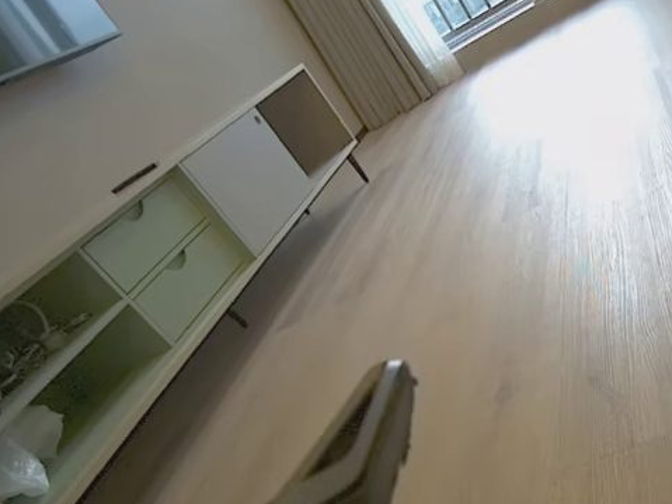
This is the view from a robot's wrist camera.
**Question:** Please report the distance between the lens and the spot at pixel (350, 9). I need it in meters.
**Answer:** 3.41

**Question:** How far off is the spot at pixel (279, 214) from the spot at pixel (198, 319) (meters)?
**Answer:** 0.48

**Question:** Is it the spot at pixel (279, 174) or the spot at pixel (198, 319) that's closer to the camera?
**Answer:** spot at pixel (198, 319)

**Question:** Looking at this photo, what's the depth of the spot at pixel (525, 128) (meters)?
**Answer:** 2.09

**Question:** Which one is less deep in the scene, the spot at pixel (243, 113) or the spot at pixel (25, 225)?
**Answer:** spot at pixel (25, 225)

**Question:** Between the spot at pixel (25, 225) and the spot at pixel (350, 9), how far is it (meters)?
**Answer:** 2.00

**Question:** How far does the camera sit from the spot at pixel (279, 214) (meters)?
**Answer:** 2.15

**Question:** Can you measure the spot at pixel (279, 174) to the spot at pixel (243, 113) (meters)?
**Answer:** 0.20

